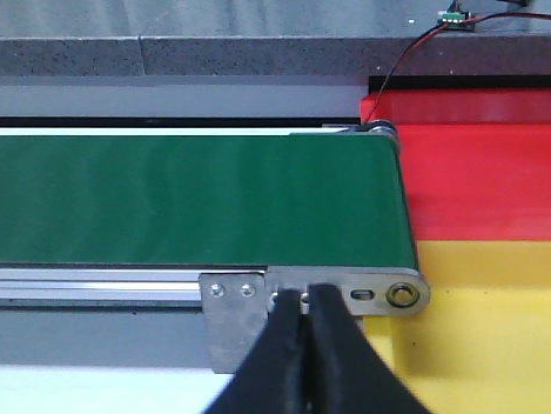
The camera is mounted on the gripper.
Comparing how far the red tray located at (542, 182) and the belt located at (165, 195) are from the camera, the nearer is the belt.
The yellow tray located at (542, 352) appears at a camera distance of 31.3 cm.
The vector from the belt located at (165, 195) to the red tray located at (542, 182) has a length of 30.0 cm.
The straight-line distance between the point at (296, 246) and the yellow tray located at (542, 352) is 14.7 cm.
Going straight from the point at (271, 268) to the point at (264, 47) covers 30.2 cm.
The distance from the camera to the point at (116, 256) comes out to 31.2 cm.
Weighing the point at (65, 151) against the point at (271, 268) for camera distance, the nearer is the point at (271, 268).
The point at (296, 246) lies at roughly 30.4 cm from the camera.
